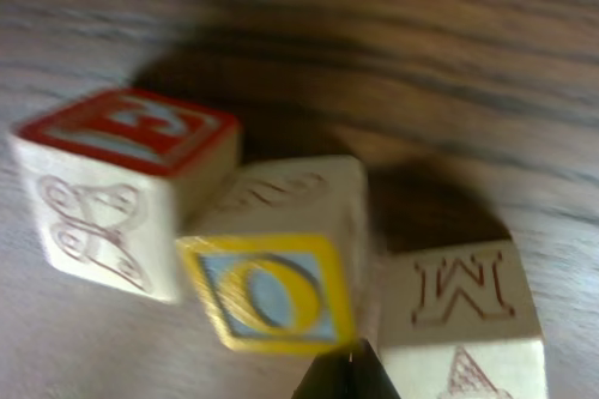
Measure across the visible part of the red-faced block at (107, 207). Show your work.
Real span ≈ 4.1 cm
Endpoints: (88, 278), (140, 92)
Apparent span = √((140 − 88)² + (278 − 92)²) = 193 px
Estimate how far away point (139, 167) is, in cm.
6.5
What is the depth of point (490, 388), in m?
0.074
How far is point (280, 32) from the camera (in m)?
0.076
